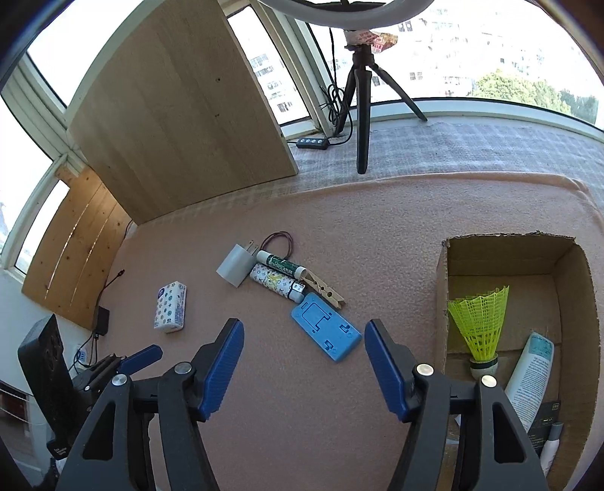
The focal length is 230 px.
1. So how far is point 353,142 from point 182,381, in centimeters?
42.4 cm
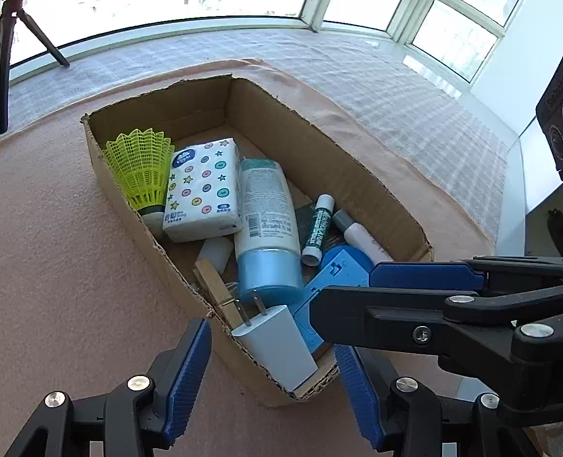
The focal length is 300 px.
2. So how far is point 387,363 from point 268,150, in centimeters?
25.5 cm
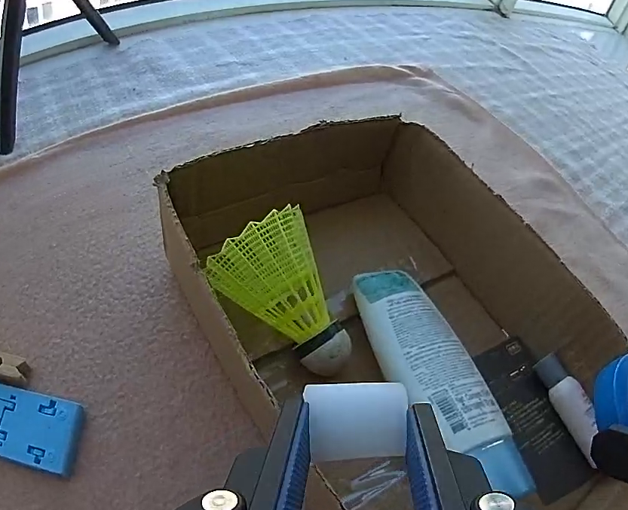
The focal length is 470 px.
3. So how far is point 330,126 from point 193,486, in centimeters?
20.7 cm
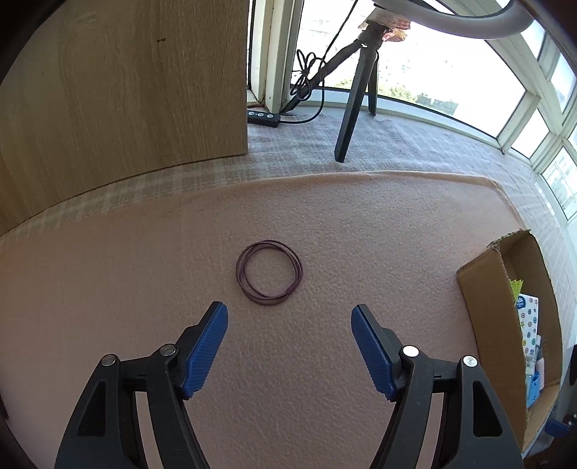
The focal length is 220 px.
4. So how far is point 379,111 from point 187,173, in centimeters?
37.8 cm
